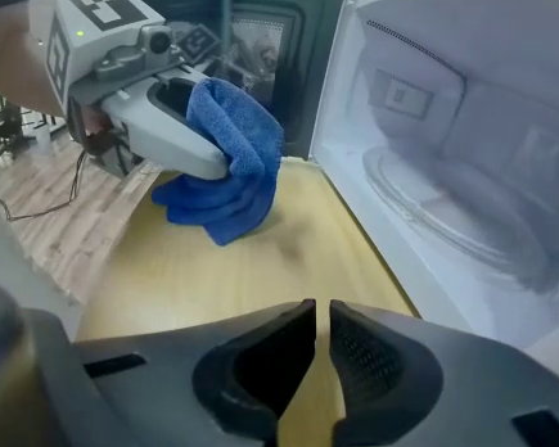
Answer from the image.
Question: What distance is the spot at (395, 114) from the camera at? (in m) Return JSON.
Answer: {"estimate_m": 0.259}

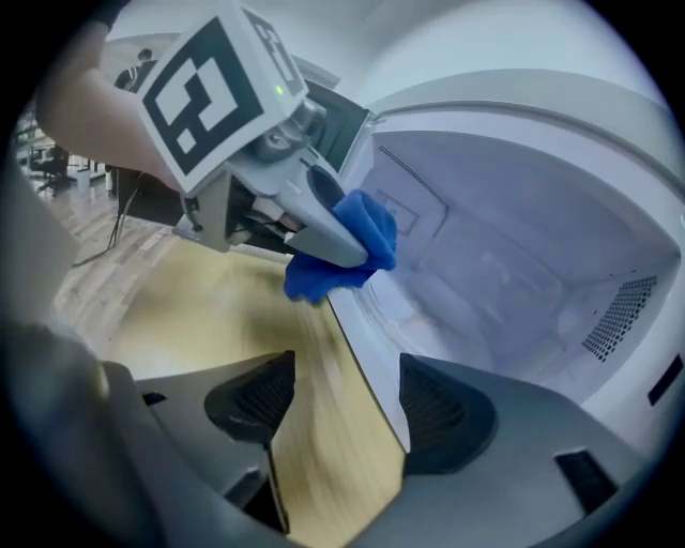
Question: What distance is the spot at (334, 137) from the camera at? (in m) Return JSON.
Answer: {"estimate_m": 0.173}

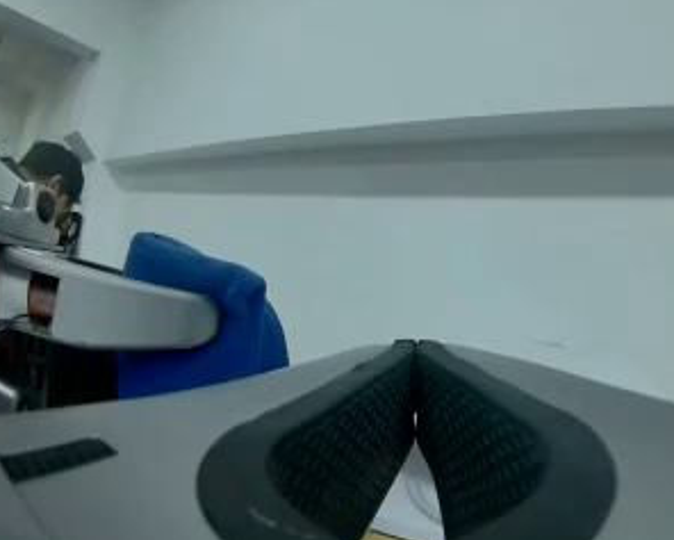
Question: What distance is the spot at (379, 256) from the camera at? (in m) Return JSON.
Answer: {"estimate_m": 0.974}

